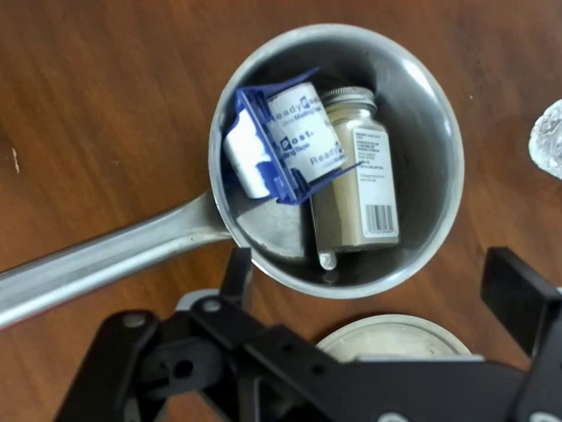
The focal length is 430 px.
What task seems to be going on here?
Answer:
A robot or hand-held gripper seems to be putting small items into a saucepan or taking them out, though one still photo doesn't show which.
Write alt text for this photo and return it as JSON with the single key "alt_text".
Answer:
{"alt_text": "Top-down view of a metal saucepan on a wooden surface, holding a roll of tape and a spice jar, with black gripper parts at the bottom edge."}
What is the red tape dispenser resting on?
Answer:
The tape dispenser is blue, not red, and it is resting inside a metal pot beside a glass jar.
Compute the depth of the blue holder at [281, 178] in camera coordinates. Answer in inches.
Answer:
About 8.8 in
